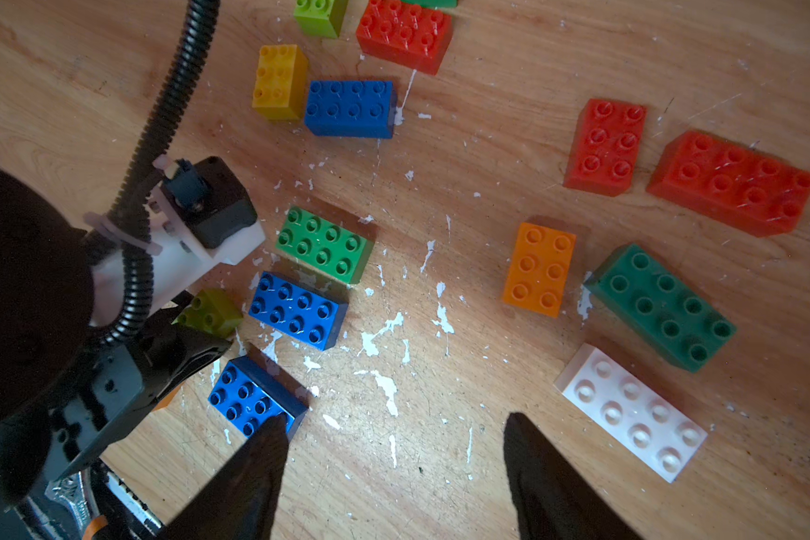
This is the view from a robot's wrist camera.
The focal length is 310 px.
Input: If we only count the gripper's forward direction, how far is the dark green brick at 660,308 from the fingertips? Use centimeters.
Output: 8 centimeters along the approach axis.
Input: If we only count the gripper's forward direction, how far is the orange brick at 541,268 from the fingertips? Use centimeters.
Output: 10 centimeters along the approach axis.
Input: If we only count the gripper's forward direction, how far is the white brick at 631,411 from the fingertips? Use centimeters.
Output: 5 centimeters along the approach axis.
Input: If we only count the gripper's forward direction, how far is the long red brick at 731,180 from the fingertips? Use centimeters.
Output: 11 centimeters along the approach axis.
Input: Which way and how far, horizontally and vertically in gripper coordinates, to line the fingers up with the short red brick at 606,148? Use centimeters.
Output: Go 12 centimeters right and 6 centimeters up.
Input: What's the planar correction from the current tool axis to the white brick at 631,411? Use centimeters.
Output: Go 13 centimeters right and 6 centimeters down.
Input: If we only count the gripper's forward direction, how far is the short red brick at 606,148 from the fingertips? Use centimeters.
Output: 14 centimeters along the approach axis.
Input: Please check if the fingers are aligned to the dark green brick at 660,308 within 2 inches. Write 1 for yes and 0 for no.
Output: 0
